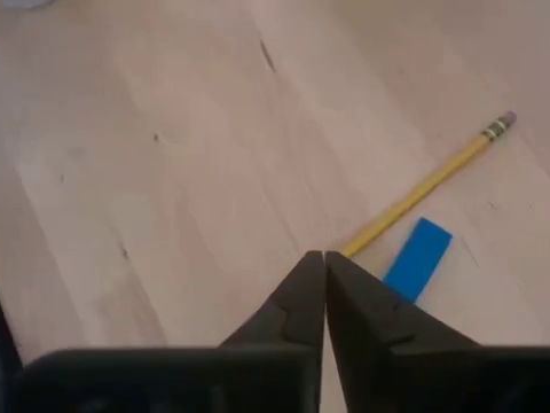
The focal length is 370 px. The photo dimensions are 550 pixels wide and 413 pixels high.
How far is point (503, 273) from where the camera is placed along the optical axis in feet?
0.623

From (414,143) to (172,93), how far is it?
0.156m

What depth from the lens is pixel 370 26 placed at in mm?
223

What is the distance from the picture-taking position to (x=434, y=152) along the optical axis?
0.675 feet

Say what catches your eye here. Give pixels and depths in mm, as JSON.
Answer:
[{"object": "small blue block", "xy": [417, 258], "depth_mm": 196}, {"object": "yellow pencil", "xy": [423, 185], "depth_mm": 203}]

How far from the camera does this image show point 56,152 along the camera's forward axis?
260 millimetres

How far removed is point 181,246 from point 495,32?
22.4cm

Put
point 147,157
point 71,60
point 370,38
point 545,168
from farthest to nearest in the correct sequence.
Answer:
1. point 71,60
2. point 147,157
3. point 370,38
4. point 545,168

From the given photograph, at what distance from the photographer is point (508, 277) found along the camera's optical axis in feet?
0.621

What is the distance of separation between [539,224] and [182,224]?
202mm

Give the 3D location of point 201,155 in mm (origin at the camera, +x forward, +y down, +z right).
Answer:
(236, -32, -46)

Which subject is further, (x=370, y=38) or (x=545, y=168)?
(x=370, y=38)

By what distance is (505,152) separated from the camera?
0.197 metres

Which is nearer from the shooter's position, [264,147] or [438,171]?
[438,171]

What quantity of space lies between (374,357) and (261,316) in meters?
0.024

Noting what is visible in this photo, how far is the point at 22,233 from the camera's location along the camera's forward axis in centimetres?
25.7

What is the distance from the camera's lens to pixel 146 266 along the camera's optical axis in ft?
0.770

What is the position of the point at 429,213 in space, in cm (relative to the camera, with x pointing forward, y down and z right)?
(20.2, 0.4, 8.6)
